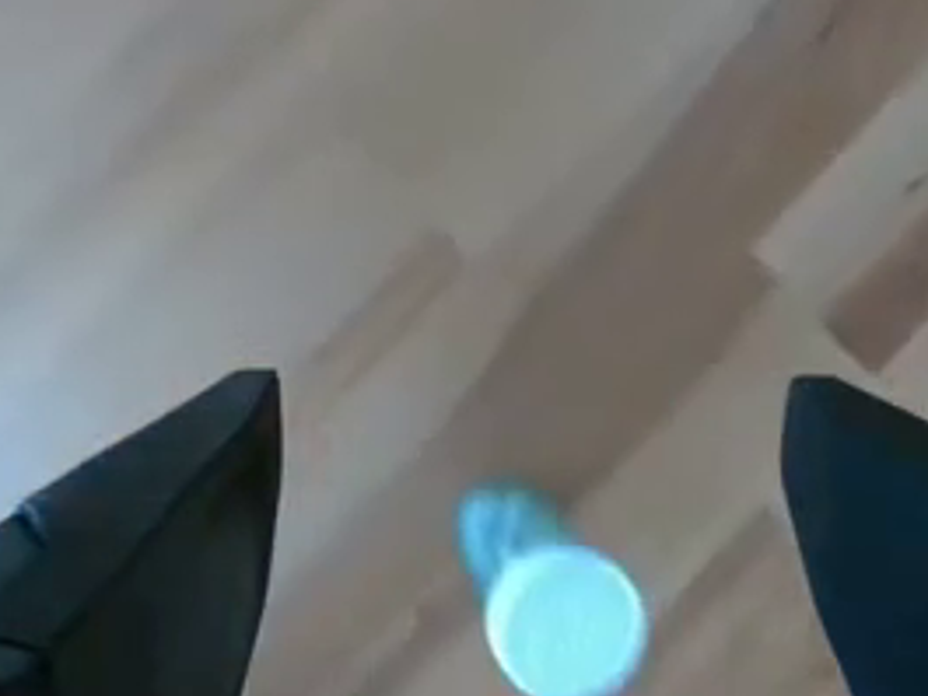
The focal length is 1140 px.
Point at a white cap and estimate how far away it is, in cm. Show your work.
Position in the image: (565, 613)
Edge pixels: (488, 627), (646, 627)
Span in the image = 646 − 488 = 158 px
Actual span ≈ 2.8 cm
Depth = focal length × actual span ÷ span in the image = 1140 × 2.8 ÷ 158 = 20.2 cm
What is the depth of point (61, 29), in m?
0.240
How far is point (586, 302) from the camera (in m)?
0.257
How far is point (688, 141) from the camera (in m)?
0.260
